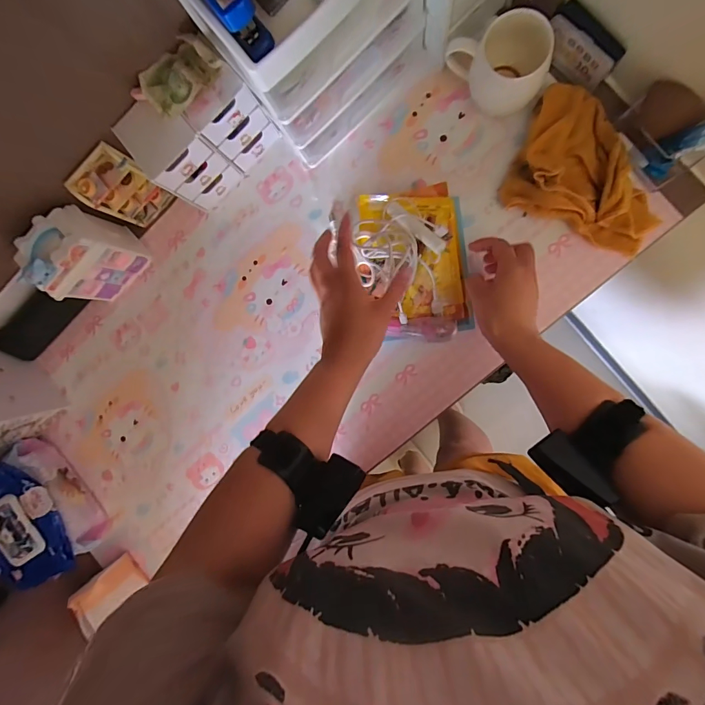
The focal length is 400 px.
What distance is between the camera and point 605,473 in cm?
33.6

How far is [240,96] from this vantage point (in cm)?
47.4

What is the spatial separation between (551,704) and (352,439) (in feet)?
1.461

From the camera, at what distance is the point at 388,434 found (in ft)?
1.918

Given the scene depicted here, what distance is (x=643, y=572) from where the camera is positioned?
7.88 inches

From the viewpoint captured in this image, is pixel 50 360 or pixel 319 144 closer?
pixel 319 144

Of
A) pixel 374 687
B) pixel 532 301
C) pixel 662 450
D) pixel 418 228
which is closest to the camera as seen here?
pixel 374 687

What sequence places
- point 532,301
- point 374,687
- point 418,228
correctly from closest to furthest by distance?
point 374,687 → point 532,301 → point 418,228

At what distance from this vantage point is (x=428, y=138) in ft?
1.798

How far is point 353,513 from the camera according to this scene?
1.407ft

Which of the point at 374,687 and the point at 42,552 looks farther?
the point at 42,552

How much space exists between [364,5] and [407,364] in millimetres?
408

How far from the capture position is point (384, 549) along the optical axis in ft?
0.793

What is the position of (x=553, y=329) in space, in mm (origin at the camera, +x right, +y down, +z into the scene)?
(667, -76, 1314)

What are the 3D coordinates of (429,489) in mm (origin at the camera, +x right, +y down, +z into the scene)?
(81, 145, 418)

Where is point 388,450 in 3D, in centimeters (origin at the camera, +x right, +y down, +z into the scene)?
(5.4, 14.5, 58.8)

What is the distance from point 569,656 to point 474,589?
47mm

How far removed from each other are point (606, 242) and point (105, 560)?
0.906 meters

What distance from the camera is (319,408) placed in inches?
15.65

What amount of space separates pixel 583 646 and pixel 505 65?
2.032 ft

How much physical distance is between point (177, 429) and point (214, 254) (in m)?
0.281

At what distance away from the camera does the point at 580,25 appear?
1.525 ft

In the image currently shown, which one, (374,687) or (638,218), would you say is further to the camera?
(638,218)
